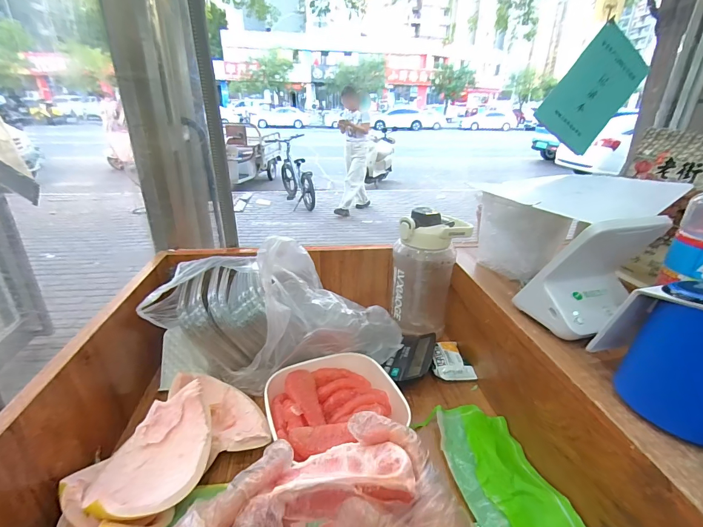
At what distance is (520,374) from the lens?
0.436m

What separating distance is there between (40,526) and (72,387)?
119mm

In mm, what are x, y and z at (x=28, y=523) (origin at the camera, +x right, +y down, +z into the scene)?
(-282, 227, 304)

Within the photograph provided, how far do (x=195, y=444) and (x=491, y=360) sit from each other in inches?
15.77

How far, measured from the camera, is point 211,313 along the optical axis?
47.6 cm

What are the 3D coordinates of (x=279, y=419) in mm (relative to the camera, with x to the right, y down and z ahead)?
(-88, 190, 424)

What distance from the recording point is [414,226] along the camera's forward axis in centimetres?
55.5

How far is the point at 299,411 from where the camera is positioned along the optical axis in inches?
16.57

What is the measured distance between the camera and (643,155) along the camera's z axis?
1.795ft

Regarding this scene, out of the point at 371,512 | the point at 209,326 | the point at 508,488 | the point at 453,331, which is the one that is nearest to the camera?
the point at 371,512

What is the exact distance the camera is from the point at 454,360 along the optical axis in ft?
1.855

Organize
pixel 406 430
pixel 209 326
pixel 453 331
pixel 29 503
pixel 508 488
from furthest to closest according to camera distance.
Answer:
1. pixel 453 331
2. pixel 209 326
3. pixel 508 488
4. pixel 29 503
5. pixel 406 430

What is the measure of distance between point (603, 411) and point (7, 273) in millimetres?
2657

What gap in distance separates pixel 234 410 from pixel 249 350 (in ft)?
0.264

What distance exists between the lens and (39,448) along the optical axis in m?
0.313

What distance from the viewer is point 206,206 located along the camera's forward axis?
81.6 cm

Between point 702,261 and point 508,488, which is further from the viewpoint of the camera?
point 508,488

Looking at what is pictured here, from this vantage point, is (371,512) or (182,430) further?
(182,430)

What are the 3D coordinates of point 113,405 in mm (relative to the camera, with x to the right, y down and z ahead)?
(-299, 178, 437)

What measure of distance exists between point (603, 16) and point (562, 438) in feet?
2.607

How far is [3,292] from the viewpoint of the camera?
75.15 inches

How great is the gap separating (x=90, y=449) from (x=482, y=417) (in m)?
0.469
